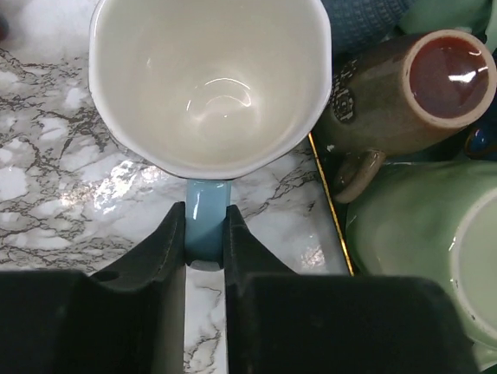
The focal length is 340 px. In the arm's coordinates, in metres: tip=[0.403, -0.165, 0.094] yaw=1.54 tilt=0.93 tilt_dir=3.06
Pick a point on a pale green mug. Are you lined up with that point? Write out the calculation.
Pale green mug: pixel (422, 221)
Spot straight below the gripper: (207, 212)
Gap right in the image ~ 0.097 m
Gap up in the image ~ -0.005 m
Image right, in the arm's axes = (cos(yaw), sin(yaw)) = (cos(1.54), sin(1.54)) = (0.031, 1.000)
Image up, in the arm's axes = (-sin(yaw), cos(yaw)) = (-1.000, 0.031)
Move = gap right * image right + gap up * image up = 0.097 * (0.031, 1.000) + (-0.005) * (-1.000, 0.031) = (0.008, 0.097) m
New position = tip + move = (0.403, -0.165) + (0.008, 0.097) = (0.411, -0.068) m
Length of the move = sqrt(0.008**2 + 0.097**2) = 0.097 m
Lined up (within 0.02 m)? 0.097 >= 0.02, so no
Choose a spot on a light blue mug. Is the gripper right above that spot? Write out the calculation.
Light blue mug: pixel (211, 50)
Spot straight below the gripper: (207, 212)
Gap right in the image ~ 0.001 m
Gap up in the image ~ 0.064 m
Image right, in the arm's axes = (cos(yaw), sin(yaw)) = (cos(1.54), sin(1.54)) = (0.031, 1.000)
Image up, in the arm's axes = (-sin(yaw), cos(yaw)) = (-1.000, 0.031)
Move = gap right * image right + gap up * image up = 0.001 * (0.031, 1.000) + 0.064 * (-1.000, 0.031) = (-0.064, 0.003) m
New position = tip + move = (0.403, -0.165) + (-0.064, 0.003) = (0.339, -0.162) m
Length of the move = sqrt((-0.064)**2 + 0.003**2) = 0.064 m
Lined up (within 0.02 m)? 0.064 >= 0.02, so no
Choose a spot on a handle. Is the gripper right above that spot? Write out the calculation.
Handle: pixel (357, 170)
Spot straight below the gripper: (207, 212)
Gap right in the image ~ 0.083 m
Gap up in the image ~ 0.020 m
Image right, in the arm's axes = (cos(yaw), sin(yaw)) = (cos(1.54), sin(1.54)) = (0.031, 1.000)
Image up, in the arm's axes = (-sin(yaw), cos(yaw)) = (-1.000, 0.031)
Move = gap right * image right + gap up * image up = 0.083 * (0.031, 1.000) + 0.020 * (-1.000, 0.031) = (-0.017, 0.084) m
New position = tip + move = (0.403, -0.165) + (-0.017, 0.084) = (0.386, -0.081) m
Length of the move = sqrt((-0.017)**2 + 0.084**2) = 0.086 m
Lined up (within 0.02 m)? 0.086 >= 0.02, so no
